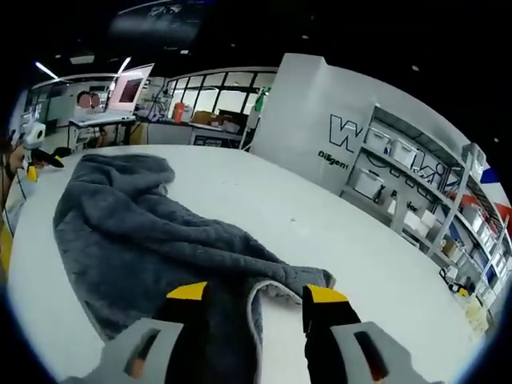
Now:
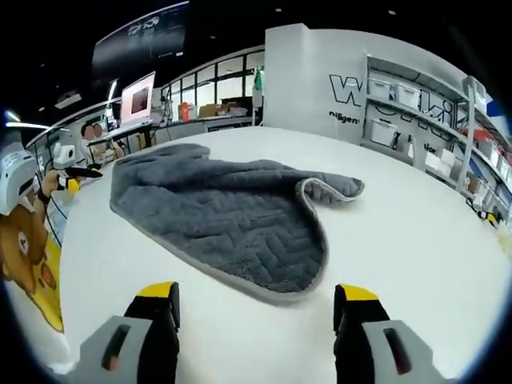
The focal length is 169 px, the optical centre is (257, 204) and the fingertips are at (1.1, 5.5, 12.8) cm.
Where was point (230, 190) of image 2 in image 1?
[170, 263]
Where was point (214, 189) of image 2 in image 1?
[153, 253]
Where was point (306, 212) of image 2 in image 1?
[247, 332]
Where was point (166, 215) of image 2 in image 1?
[92, 280]
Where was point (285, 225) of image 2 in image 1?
[215, 339]
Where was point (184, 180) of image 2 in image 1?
[121, 232]
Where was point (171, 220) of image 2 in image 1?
[96, 290]
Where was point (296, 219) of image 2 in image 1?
[232, 332]
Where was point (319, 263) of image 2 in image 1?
out of view
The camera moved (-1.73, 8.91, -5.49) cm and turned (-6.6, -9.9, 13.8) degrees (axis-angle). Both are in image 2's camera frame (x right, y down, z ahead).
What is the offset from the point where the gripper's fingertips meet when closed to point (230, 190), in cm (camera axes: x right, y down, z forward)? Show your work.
In image 1: (170, 263)
Lens distortion: too large to triangulate
Depth ≈ 25.1 cm
Right of the camera = (x − centre x) × depth / focal length = (230 − 257) × 25.1 / 169 = -4.0 cm
Down from the camera = (y − centre y) × depth / focal length = (190 − 204) × 25.1 / 169 = -2.1 cm
Offset = (right, down, depth) − fingertips = (-4.0, -2.1, 25.1) − (1.1, 5.5, 12.8) = (-5.1, -7.6, 12.3) cm
Would the fingertips close on that exact spot? no
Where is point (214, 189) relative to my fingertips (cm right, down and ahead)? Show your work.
In image 1: (153, 253)
Lens distortion: too large to triangulate
Depth ≈ 25.4 cm
Right of the camera ≈ -6.7 cm
Down from the camera ≈ -2.4 cm
Offset = (right, down, depth) − fingertips = (-6.7, -2.4, 25.4) − (1.1, 5.5, 12.8) = (-7.8, -7.9, 12.6) cm
Would the fingertips close on that exact spot? no
